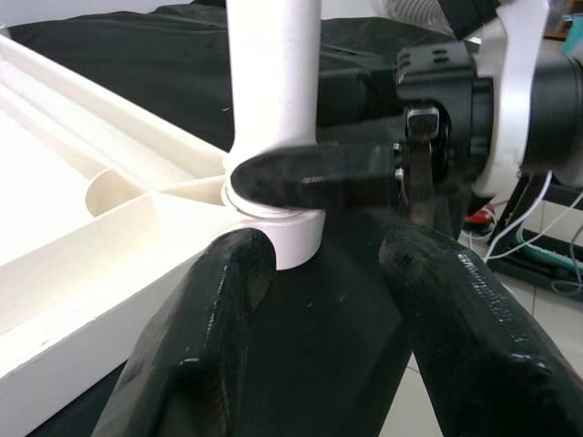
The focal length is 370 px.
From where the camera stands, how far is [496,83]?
0.125 metres

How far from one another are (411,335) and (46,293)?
0.486 ft

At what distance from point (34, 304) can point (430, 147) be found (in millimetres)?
169

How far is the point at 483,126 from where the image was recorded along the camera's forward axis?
0.129m

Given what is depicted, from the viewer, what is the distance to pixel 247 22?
138mm

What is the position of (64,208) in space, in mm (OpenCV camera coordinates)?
(-128, -2, 201)

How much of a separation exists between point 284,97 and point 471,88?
6.8 centimetres

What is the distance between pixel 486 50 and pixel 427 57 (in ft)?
0.065

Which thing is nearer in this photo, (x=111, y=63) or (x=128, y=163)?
(x=128, y=163)

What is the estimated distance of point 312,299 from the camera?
0.189 metres

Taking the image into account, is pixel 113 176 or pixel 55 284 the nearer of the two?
pixel 55 284

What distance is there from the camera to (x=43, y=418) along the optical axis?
0.134 m

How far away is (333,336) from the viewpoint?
17.3cm

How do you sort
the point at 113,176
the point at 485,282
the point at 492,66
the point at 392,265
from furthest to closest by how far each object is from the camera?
the point at 113,176, the point at 492,66, the point at 392,265, the point at 485,282

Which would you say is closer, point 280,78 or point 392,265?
point 392,265

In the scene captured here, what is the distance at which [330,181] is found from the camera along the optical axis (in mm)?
137

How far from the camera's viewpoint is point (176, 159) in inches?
9.03

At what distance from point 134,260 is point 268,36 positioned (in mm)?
117

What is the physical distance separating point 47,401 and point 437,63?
0.186 metres

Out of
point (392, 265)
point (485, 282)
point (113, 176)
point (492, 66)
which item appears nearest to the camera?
point (485, 282)

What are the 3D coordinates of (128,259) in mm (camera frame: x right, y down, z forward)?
(-80, 23, 175)

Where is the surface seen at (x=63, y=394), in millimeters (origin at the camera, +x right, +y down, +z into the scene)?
(-87, 68, 136)

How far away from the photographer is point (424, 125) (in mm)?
130
